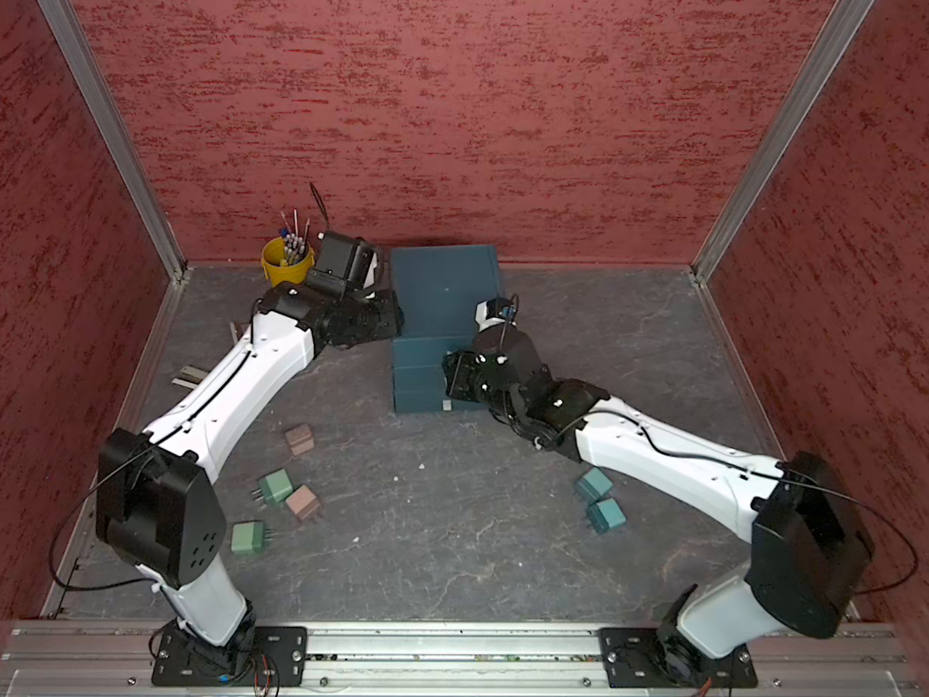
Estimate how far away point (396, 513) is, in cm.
88.7
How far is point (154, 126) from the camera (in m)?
1.003
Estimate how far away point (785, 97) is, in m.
0.958
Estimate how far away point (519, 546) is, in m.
0.855
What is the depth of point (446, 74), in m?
0.922
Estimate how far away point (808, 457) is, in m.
0.468
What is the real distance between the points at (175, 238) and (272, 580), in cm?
75.9
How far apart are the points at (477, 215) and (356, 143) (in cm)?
29.9
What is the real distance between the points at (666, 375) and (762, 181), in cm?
41.8
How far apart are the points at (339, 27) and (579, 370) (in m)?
0.731
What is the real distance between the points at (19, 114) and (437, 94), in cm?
62.8
